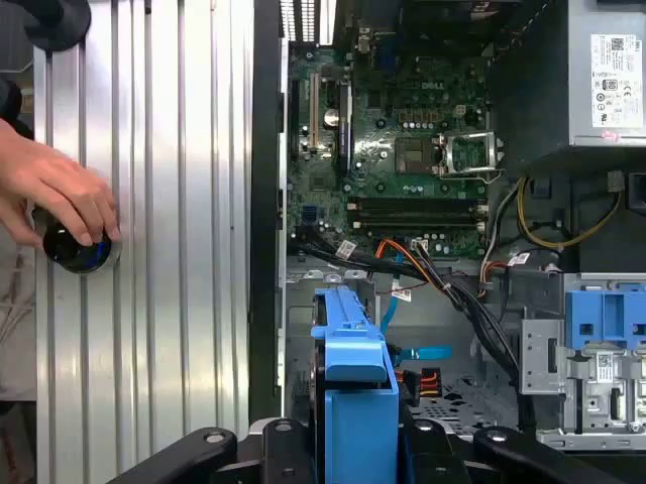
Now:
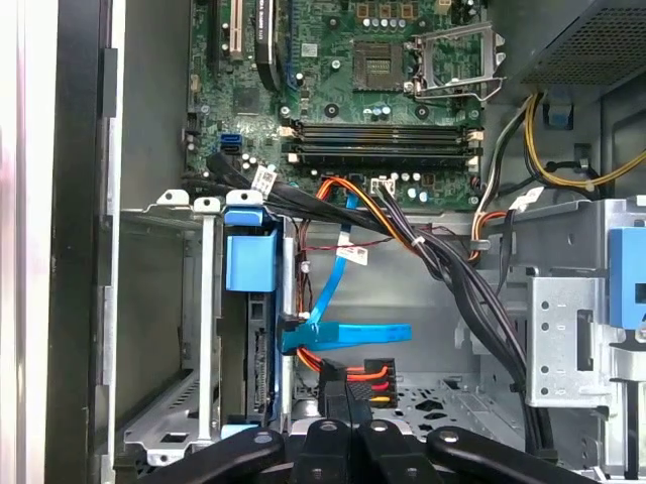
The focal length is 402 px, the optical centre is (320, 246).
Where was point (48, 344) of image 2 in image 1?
[249, 362]
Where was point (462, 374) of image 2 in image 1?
[474, 374]
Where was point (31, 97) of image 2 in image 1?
[157, 174]
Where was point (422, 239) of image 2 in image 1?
[449, 285]
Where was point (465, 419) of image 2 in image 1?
[479, 405]
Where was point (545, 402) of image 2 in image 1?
[530, 392]
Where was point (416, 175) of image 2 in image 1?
[441, 235]
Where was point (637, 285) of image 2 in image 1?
[580, 325]
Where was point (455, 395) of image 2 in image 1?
[471, 389]
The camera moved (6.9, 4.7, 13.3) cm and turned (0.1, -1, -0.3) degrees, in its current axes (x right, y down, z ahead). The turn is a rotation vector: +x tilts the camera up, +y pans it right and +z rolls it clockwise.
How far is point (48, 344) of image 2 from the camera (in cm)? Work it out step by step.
Match in image 1: (249, 362)
Lens distortion: small
With the camera's turn undone = (249, 362) rotated by (-0.1, 1, 0.3) degrees = (256, 362)
Shift in x = 256 - 48 = 208 px
Pixels from centre = 256 - 320 = -64 px
Depth = (focal length * move right - pixels from centre * move ahead) / shift = (402 * 6.9 - (-64) * 13.3) / 208 = (2773.8 - (-851.2)) / 208 = 3625 / 208 = 17.4 cm
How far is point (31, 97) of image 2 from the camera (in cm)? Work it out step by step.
Match in image 1: (157, 174)
Lens distortion: small
With the camera's turn undone = (157, 174) rotated by (-0.1, 1, 0.3) degrees = (166, 174)
Shift in x = 166 - 31 = 135 px
Pixels from centre = 166 - 320 = -154 px
Depth = (focal length * move right - pixels from centre * move ahead) / shift = (402 * 6.9 - (-154) * 13.3) / 135 = (2773.8 - (-2048.2)) / 135 = 4822 / 135 = 35.7 cm
